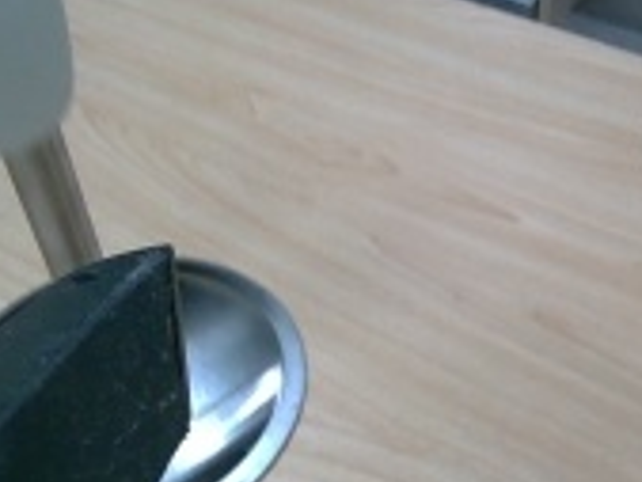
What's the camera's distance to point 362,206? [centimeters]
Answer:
43.1 cm
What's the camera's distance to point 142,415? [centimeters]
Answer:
9.0 cm
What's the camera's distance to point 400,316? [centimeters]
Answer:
37.6 cm
